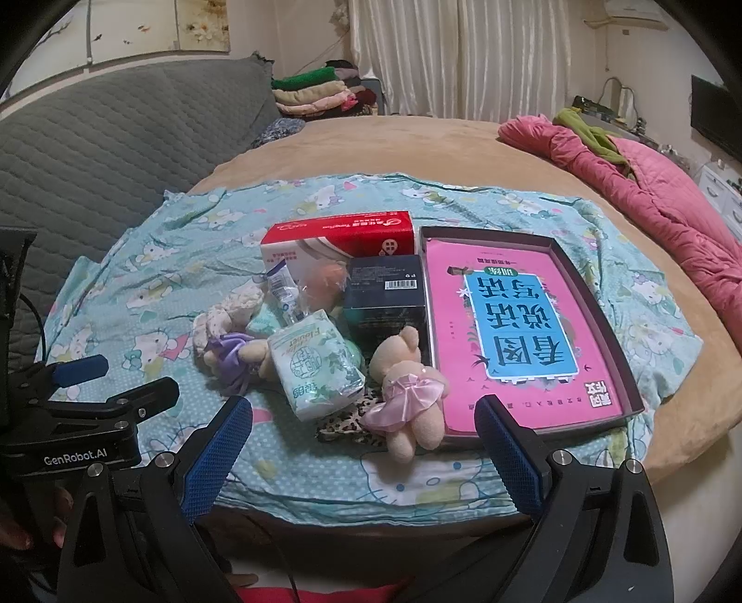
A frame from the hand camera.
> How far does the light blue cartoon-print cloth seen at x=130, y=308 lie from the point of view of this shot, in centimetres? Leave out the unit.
36.2
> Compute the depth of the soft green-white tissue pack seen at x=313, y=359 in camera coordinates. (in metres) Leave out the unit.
0.210
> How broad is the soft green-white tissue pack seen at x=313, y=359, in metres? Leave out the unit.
0.055
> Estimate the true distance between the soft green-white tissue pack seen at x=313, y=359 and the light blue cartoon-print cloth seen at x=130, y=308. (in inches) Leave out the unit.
15.4
